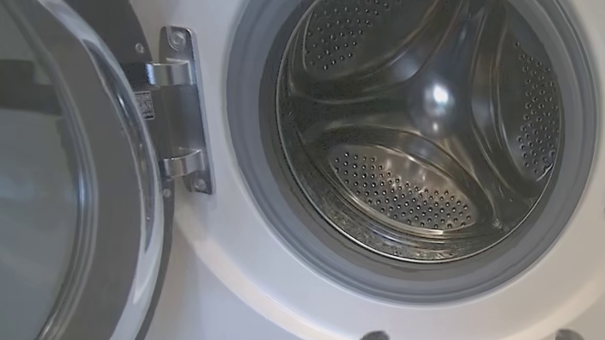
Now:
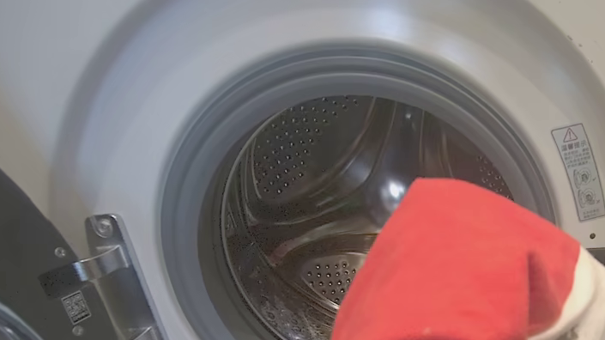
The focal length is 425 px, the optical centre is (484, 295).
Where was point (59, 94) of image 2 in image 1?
out of view
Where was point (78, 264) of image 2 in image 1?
[150, 67]
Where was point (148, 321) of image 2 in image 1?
[199, 144]
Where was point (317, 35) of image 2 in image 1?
out of view
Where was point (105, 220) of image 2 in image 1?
[180, 33]
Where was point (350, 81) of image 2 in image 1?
out of view
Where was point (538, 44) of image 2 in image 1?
out of view
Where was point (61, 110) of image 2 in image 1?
out of view
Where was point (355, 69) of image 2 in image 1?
out of view
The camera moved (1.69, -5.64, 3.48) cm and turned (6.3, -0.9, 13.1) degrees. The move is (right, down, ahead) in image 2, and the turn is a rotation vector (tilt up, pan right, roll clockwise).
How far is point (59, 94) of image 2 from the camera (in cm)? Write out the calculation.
In image 1: out of view, so can't triangulate
Depth by eye ≈ 27.3 cm
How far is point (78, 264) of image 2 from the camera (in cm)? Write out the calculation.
In image 1: (150, 67)
Lens distortion: too large to triangulate
Depth by eye ≈ 30.6 cm
